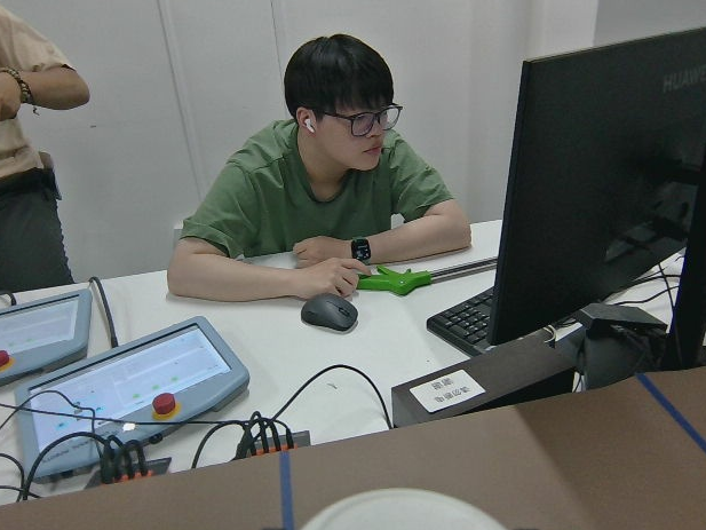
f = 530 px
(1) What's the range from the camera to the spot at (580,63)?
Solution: 0.488 m
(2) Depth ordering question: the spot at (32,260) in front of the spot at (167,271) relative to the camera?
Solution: no
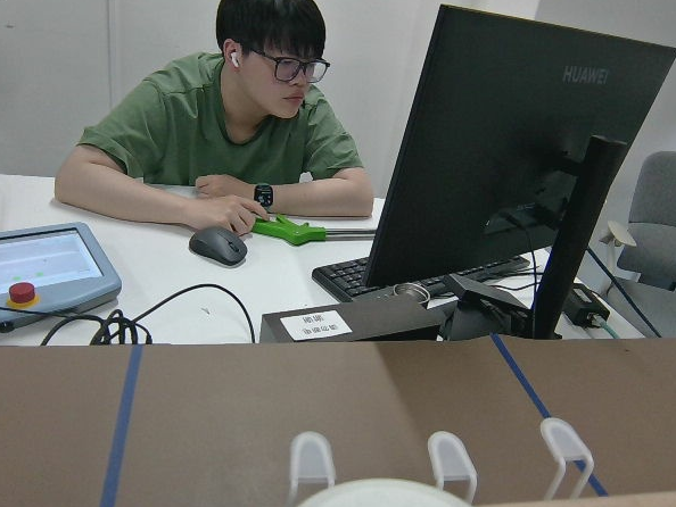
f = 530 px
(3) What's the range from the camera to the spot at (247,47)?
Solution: 0.972 m
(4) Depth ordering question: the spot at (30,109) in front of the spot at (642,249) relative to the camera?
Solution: no
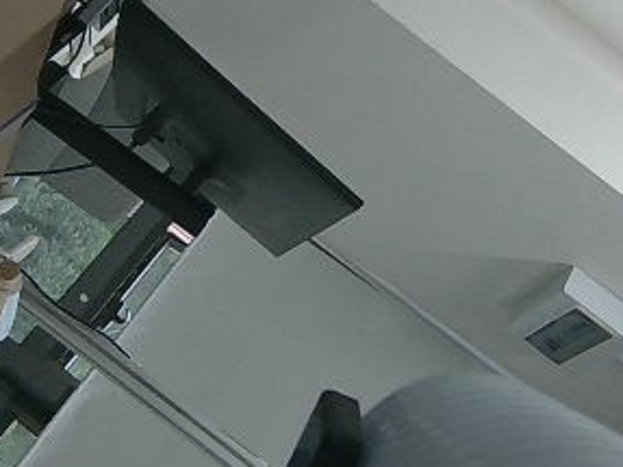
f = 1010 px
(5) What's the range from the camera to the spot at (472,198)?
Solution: 2.675 m
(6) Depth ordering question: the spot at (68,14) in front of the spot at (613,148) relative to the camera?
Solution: yes
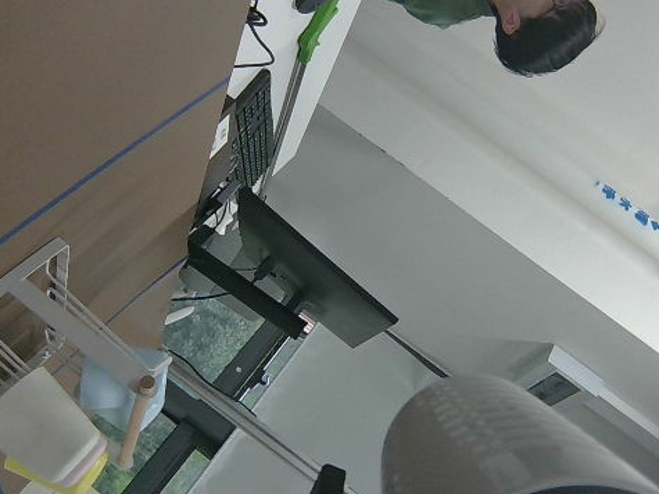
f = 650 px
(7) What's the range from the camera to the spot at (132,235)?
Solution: 0.813 m
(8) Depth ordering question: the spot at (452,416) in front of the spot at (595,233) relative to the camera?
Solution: yes
